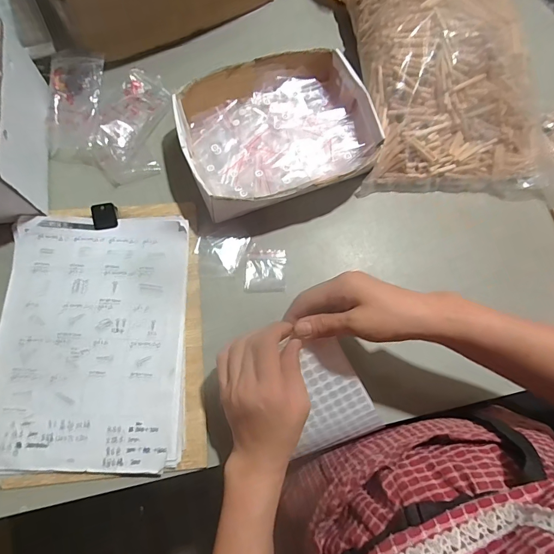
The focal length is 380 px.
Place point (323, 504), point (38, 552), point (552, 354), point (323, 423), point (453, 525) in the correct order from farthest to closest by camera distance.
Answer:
1. point (38, 552)
2. point (323, 423)
3. point (323, 504)
4. point (552, 354)
5. point (453, 525)

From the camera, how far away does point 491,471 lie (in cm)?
31.0

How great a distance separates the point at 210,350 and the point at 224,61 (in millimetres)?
469

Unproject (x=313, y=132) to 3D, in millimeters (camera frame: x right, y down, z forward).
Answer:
(48, -194, 515)

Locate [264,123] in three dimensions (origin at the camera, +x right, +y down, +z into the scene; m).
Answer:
(-0.018, -0.205, 0.512)

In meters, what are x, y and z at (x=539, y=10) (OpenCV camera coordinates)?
(0.457, -0.463, 0.682)

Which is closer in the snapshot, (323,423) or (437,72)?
(323,423)

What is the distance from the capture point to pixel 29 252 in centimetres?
45.6

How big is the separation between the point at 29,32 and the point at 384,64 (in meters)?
0.506

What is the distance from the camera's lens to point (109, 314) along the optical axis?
17.54 inches

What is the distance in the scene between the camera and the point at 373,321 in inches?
13.45

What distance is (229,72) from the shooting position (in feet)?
1.671

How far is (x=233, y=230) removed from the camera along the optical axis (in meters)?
0.496

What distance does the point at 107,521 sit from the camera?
42.40 inches

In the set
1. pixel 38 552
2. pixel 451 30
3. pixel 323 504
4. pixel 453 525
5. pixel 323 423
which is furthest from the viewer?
pixel 38 552

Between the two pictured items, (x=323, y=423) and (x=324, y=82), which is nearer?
(x=323, y=423)

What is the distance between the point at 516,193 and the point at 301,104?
326mm

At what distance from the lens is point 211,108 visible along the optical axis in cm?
53.1

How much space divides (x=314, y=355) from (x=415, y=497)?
153 millimetres

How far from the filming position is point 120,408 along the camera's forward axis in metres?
0.415

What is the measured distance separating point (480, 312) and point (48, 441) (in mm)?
457

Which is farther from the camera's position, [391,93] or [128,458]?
[391,93]

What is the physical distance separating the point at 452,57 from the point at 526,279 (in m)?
0.310
